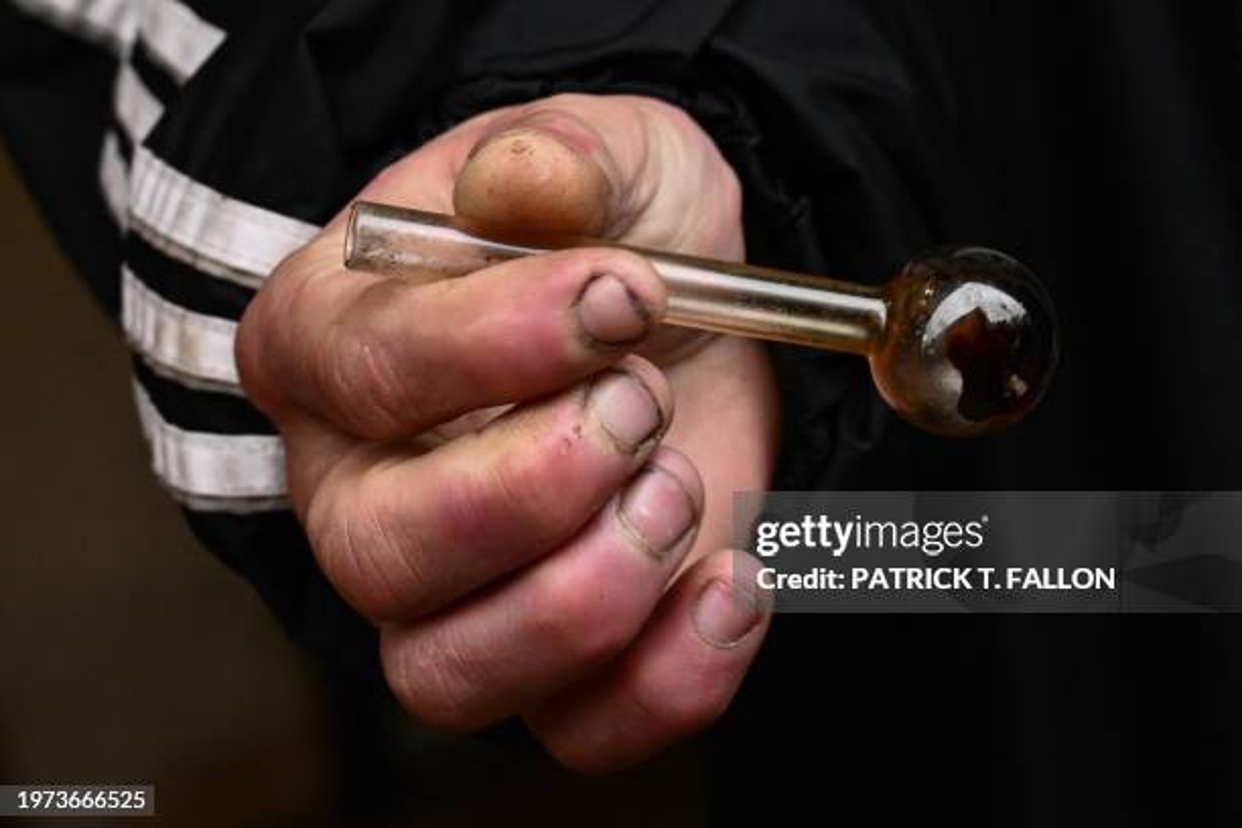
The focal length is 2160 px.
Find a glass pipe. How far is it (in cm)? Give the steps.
Pixel: (906, 323)
Endpoints: (352, 226), (1052, 360)
Size in the image = √((1052 - 352)² + (360 - 226)²) = 713 px
True size ≈ 10.2 cm
Depth = focal length · true size / size in the image = 2160 · 10.2 / 713 = 30.9 cm
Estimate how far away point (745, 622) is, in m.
0.341
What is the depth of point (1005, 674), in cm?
42.8
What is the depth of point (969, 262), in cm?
30.9
